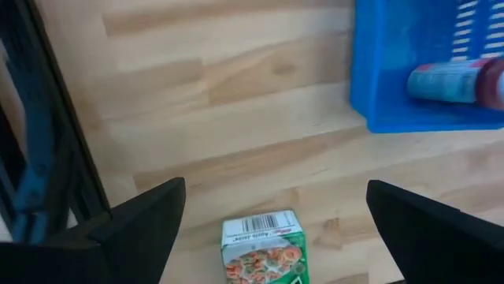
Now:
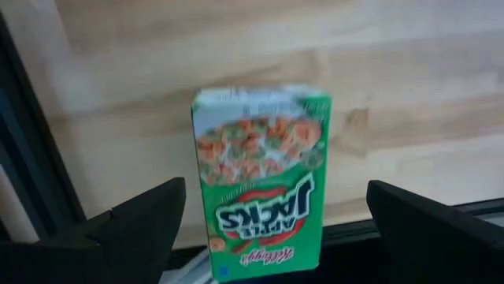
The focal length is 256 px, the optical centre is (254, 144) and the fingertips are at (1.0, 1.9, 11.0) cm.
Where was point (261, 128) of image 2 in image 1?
[264, 255]
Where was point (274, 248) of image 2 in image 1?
out of view
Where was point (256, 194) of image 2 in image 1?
out of view
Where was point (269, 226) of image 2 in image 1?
out of view
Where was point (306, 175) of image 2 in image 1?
[296, 278]
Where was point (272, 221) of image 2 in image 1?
out of view
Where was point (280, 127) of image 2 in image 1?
[275, 253]
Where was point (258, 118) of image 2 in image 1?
[261, 250]
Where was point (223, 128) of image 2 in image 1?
[240, 257]
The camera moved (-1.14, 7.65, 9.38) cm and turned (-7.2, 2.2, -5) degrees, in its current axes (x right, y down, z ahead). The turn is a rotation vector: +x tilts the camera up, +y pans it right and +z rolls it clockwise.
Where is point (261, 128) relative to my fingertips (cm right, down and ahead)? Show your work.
Same point in image 1: (264, 255)
Lens distortion: small
Corrected for the turn = (264, 255) rotated by (7.2, -2.2, 5) degrees = (246, 219)
Shift in y = 219 − 128 = 91 px
Pixels from centre = 219 − 144 = 75 px
Depth = (focal length × move down − pixels from centre × move ahead) / shift = (256 × 7.65 − 75 × 9.38) / 91 = (1958.4 − 703.5) / 91 = 1254.9 / 91 = 13.8 cm
Right of the camera = (x − centre x) × depth / focal length = (261 − 254) × 13.8 / 256 = 0.4 cm
Down from the camera = (y − centre y) × depth / focal length = (128 − 144) × 13.8 / 256 = -0.9 cm
Offset = (right, down, depth) − fingertips = (0.4, -0.9, 13.8) − (1.0, 1.9, 11.0) = (-0.6, -2.8, 2.8) cm
Is that point where the fingertips would close? no
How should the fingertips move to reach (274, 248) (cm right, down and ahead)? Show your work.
Same point in image 1: out of view, so can't triangulate
Depth ≈ 17.1 cm
Right of the camera = (x − centre x) × depth / focal length = (274 − 254) × 17.1 / 256 = 1.3 cm
Down from the camera = (y − centre y) × depth / focal length = (248 − 144) × 17.1 / 256 = 6.9 cm
Offset = (right, down, depth) − fingertips = (1.3, 6.9, 17.1) − (1.0, 1.9, 11.0) = (0.3, 5.0, 6.1) cm
Is that point where the fingertips would close? no
